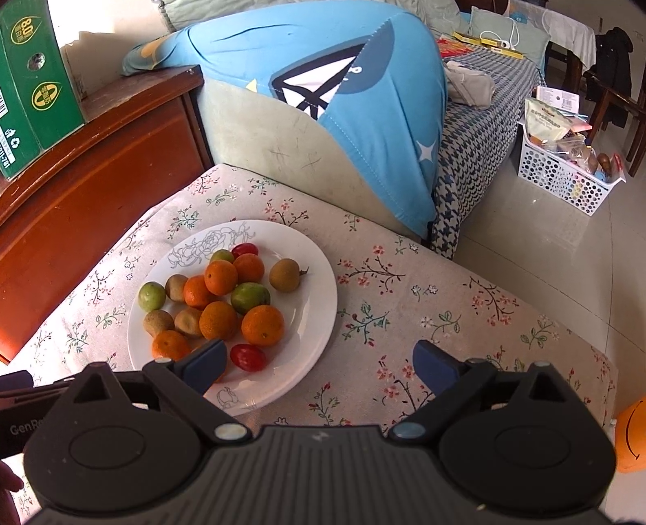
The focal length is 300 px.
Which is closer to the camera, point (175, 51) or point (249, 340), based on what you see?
point (249, 340)

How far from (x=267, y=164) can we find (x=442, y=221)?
22.5cm

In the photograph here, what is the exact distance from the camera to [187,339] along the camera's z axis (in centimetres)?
23.5

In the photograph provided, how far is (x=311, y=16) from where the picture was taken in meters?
0.192

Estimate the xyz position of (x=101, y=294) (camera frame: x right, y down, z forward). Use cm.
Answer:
(-26.7, 3.6, 29.3)

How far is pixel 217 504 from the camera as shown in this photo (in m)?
0.035

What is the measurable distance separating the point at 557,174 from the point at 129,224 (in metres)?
1.186

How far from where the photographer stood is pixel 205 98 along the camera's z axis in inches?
13.68

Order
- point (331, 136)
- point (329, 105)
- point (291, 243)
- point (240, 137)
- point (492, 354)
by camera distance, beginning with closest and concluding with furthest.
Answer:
point (492, 354), point (329, 105), point (331, 136), point (291, 243), point (240, 137)

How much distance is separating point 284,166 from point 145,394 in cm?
31.1

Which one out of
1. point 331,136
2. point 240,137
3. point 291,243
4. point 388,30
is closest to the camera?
point 388,30

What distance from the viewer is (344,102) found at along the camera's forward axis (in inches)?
9.09

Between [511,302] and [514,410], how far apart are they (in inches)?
8.72

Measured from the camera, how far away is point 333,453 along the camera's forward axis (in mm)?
50

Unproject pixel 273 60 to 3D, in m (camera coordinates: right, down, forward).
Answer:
(-0.047, -0.195, 0.242)

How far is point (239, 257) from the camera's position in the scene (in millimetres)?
267

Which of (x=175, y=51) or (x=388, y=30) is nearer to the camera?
(x=388, y=30)

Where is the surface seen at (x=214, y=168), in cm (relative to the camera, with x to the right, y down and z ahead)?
(-15.6, -13.7, 40.8)

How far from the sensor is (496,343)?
0.713ft

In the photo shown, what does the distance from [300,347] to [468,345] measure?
0.136 m

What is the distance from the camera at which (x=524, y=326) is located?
0.727 ft

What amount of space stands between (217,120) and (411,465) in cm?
42.4

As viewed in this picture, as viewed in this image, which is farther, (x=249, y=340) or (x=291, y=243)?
(x=291, y=243)
